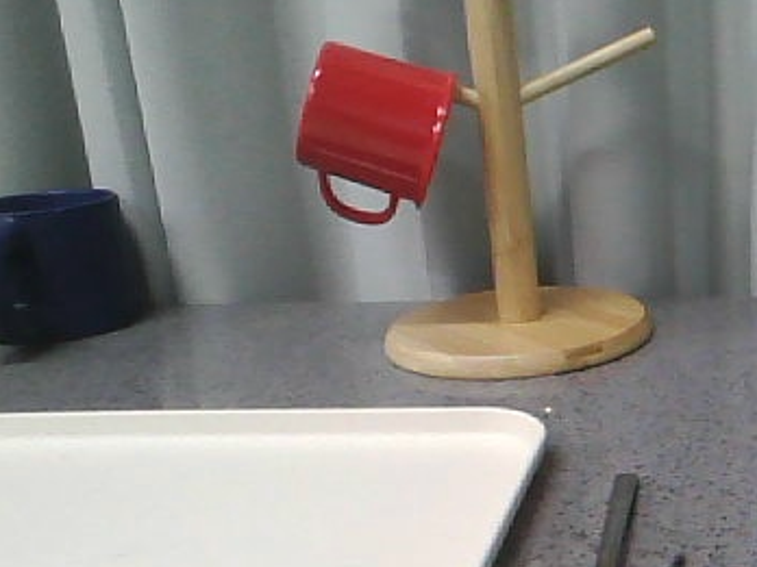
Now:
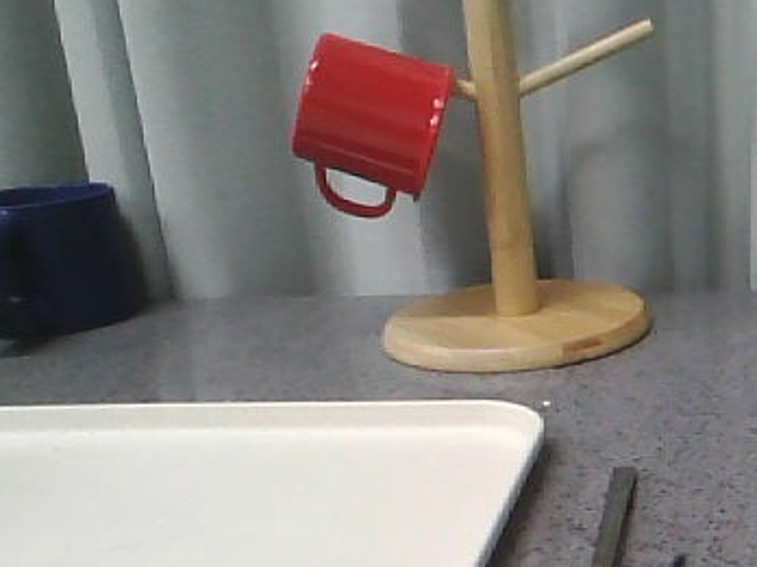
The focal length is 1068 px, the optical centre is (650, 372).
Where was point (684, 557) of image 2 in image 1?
[684, 559]
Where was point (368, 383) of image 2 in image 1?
[371, 390]
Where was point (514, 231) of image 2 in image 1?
[516, 237]
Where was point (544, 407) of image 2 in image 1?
[546, 414]
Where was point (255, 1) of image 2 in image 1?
[259, 8]
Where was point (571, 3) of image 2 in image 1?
[573, 10]
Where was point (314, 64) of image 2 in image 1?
[317, 72]
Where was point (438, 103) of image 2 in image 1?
[441, 110]
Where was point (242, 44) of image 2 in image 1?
[246, 51]
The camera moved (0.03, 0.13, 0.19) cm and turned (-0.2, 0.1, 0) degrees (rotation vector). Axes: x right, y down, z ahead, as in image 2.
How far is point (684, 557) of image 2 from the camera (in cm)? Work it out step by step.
Same point in image 1: (684, 559)
Lens distortion: small
Without the rotation = (684, 559) rotated by (0.2, -0.1, 0) degrees = (682, 555)
Disparity in x = 682 − 684 = -2 px, too small to triangulate
Estimated depth ≈ 35.6 cm
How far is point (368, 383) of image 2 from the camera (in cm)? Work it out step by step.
Same point in image 1: (371, 390)
Lens distortion: small
Without the rotation = (371, 390) rotated by (0.2, -0.1, 0) degrees = (369, 386)
Disparity in y = 386 − 383 = 3 px, too small to triangulate
Estimated depth ≈ 53.9 cm
